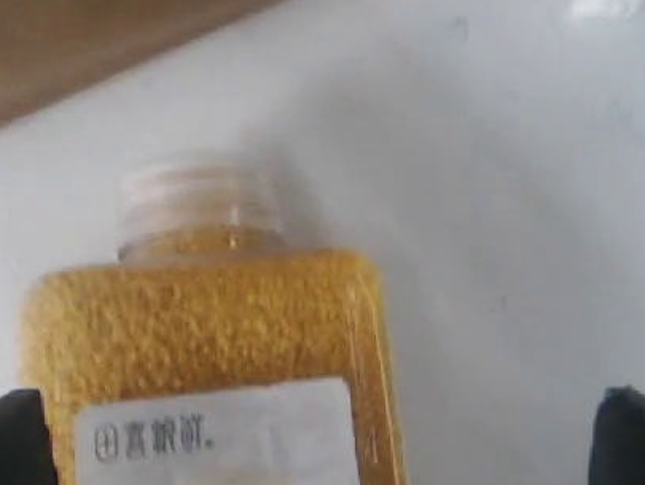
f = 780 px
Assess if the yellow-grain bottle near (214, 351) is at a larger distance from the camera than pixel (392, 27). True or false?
false
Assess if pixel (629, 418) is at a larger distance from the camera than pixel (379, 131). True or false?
false
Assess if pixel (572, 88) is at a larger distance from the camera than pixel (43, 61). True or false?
true
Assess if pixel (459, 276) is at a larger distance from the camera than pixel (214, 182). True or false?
true
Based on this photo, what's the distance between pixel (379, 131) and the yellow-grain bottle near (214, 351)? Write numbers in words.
four inches
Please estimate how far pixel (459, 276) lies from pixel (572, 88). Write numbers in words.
three inches
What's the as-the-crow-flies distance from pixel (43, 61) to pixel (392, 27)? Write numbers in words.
four inches
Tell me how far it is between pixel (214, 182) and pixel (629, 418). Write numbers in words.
four inches
